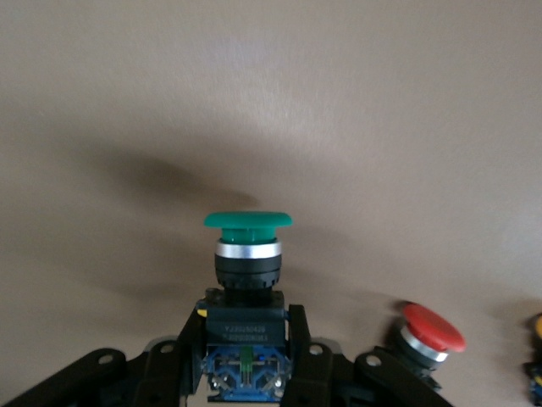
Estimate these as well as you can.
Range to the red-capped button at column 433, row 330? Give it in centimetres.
19 centimetres.
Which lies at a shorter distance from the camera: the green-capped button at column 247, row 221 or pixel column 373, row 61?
The green-capped button at column 247, row 221.
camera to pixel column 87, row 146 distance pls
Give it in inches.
7 inches.
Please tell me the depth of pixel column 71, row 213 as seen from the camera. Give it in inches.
7 inches.
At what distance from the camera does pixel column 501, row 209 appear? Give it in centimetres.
21 centimetres.
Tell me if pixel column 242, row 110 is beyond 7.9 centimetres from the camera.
Yep.
